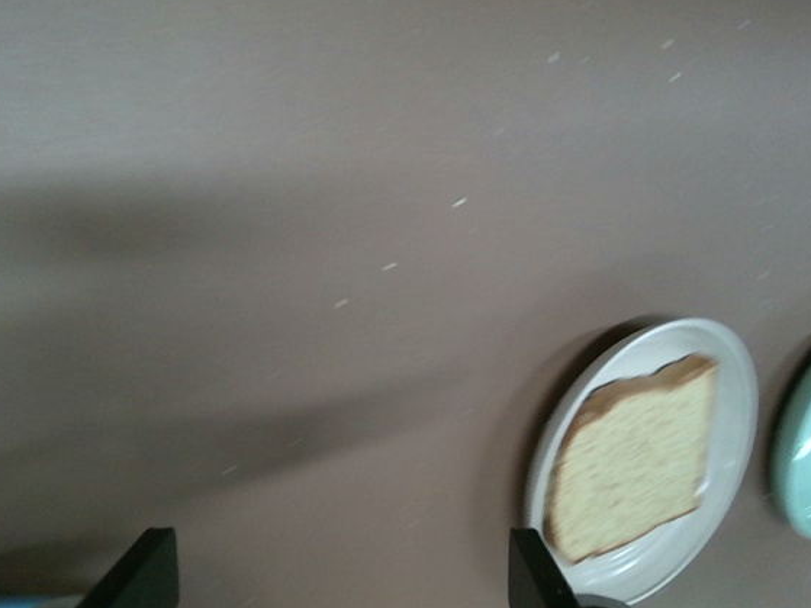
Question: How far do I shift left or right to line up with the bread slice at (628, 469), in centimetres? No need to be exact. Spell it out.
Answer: right: seventeen centimetres

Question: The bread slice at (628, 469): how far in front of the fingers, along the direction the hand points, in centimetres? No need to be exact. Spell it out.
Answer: twenty centimetres

